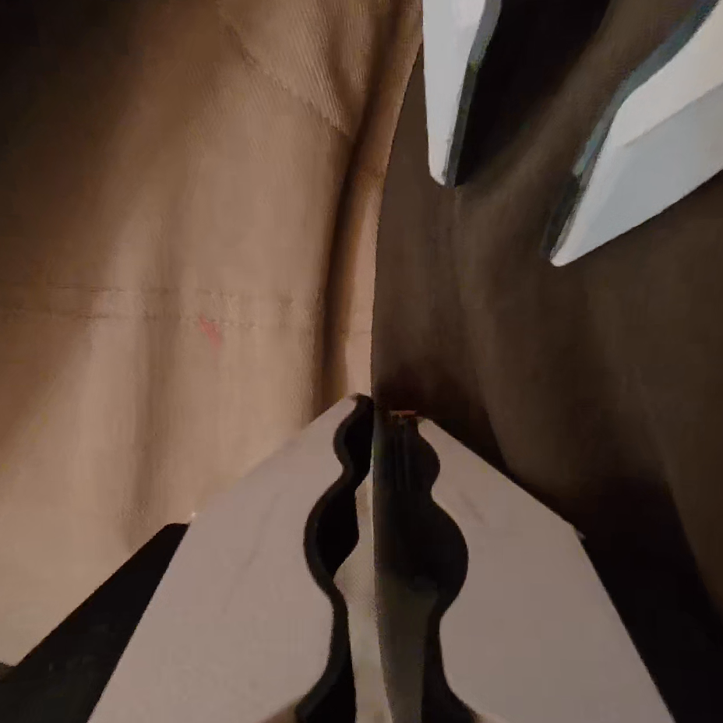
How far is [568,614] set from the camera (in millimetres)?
75

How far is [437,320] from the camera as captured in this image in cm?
13.7

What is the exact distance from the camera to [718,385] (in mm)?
85

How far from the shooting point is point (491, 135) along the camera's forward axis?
0.100 meters

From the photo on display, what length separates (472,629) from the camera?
0.241ft

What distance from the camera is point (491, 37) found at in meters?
0.082

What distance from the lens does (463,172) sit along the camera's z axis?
0.336ft

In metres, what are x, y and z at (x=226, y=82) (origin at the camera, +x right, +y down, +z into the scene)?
(-0.027, -0.056, 0.149)

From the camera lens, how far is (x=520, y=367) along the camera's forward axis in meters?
0.104

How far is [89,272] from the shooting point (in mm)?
155
